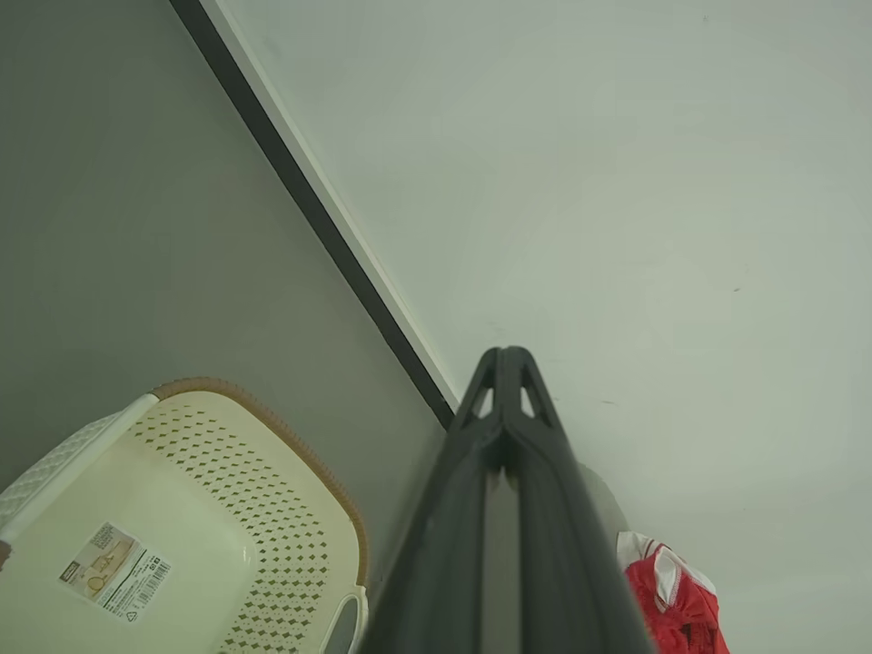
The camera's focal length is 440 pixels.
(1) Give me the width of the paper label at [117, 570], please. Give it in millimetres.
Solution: 78 millimeters
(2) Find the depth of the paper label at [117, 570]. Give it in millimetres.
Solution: 378 millimeters
